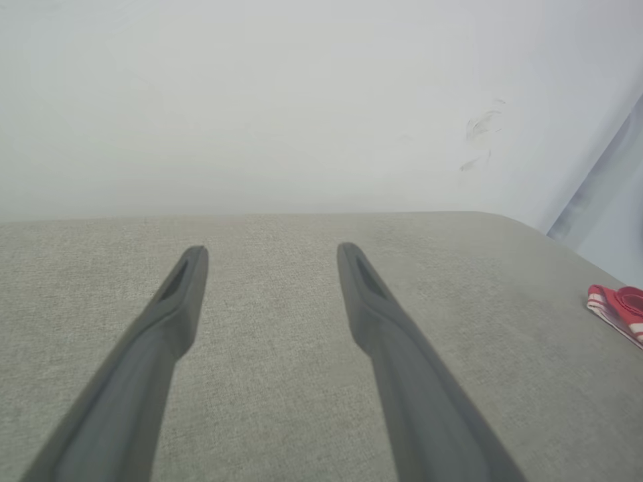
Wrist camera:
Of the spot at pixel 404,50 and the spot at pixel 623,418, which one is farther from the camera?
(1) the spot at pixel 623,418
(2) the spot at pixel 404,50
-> (2) the spot at pixel 404,50
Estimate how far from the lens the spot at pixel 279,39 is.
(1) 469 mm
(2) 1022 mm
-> (1) 469 mm
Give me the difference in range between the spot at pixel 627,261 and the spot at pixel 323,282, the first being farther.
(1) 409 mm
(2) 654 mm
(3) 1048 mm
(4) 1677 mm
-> (2) 654 mm
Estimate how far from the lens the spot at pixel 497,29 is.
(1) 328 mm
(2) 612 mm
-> (2) 612 mm
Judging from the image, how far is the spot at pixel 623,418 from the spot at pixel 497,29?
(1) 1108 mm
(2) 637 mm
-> (2) 637 mm
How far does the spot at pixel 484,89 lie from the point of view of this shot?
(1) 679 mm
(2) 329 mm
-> (1) 679 mm
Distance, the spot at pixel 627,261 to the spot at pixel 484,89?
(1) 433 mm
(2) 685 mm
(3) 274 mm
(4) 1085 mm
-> (2) 685 mm
